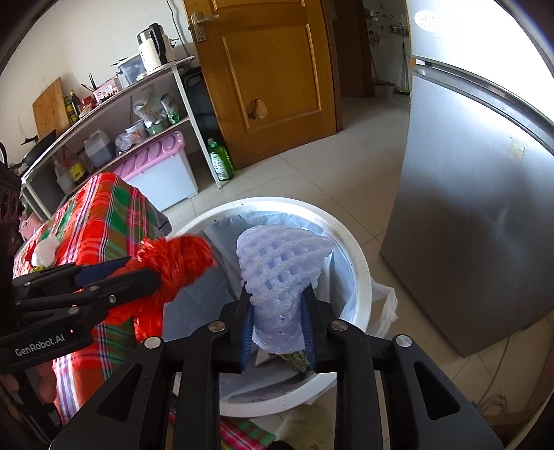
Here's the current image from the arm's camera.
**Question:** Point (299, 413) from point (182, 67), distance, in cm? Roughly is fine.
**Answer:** about 168 cm

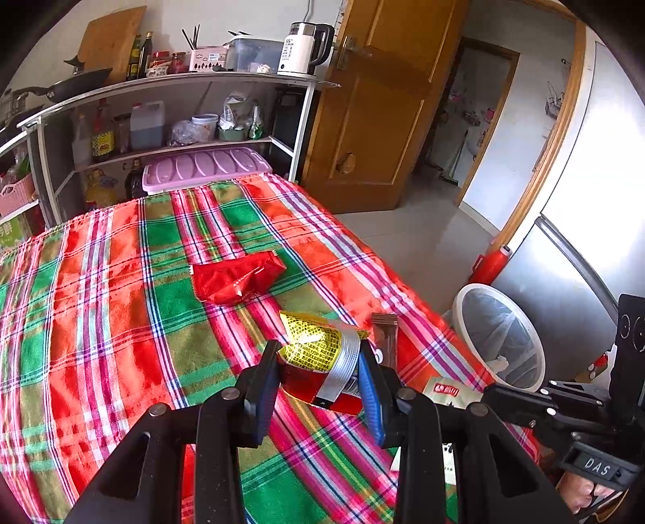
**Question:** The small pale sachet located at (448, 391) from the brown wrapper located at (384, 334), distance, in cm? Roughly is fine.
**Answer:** about 10 cm

